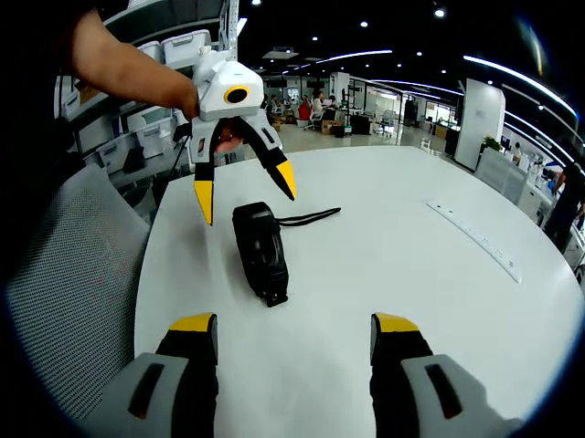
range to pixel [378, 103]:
459 cm
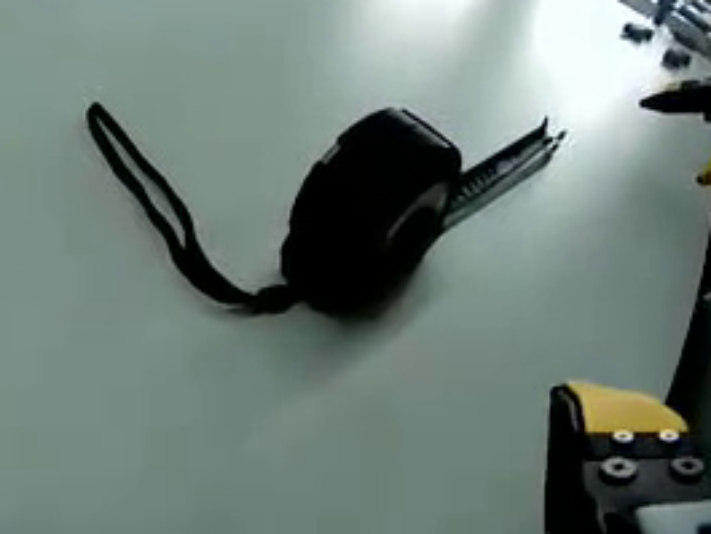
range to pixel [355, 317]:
27 cm
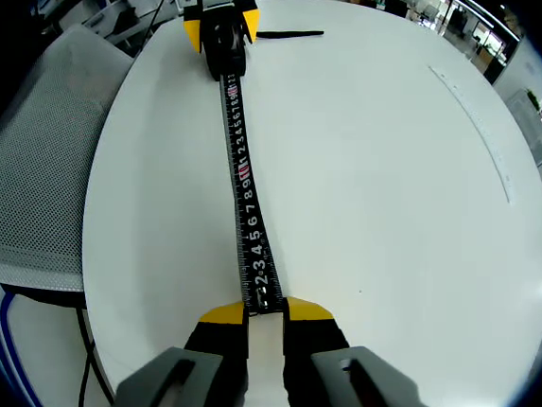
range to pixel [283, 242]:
14 cm
